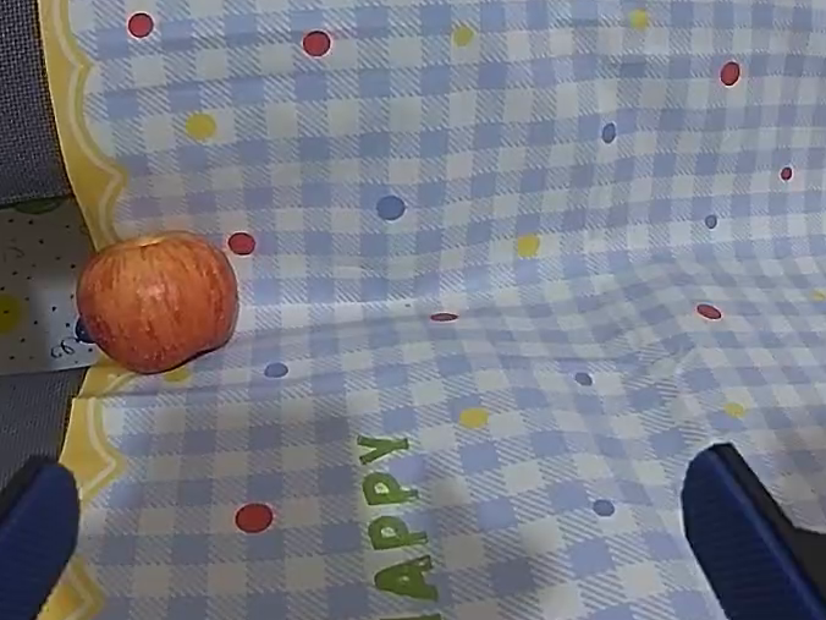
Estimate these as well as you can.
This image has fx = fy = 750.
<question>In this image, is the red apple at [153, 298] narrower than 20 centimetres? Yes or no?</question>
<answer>Yes.</answer>
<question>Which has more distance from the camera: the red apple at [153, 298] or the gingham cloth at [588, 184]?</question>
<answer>The gingham cloth.</answer>
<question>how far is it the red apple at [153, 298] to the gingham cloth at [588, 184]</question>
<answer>0.248 metres.</answer>
